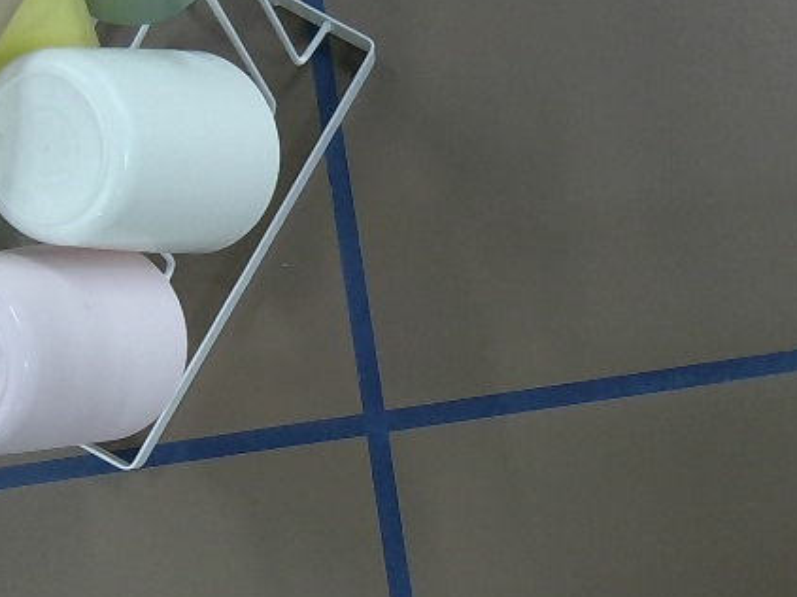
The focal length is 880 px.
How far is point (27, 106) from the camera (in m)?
0.26
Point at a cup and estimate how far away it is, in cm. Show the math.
Location: (110, 148)
Edges: (124, 248), (130, 49)
Span in the image = sqrt((130 - 124)^2 + (248 - 49)^2) = 199 px
True span ≈ 6.2 cm
Distance = focal length * true span / span in the image = 880 * 6.2 / 199 = 27.4 cm
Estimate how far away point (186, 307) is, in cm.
41.1
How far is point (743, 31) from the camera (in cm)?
41.2
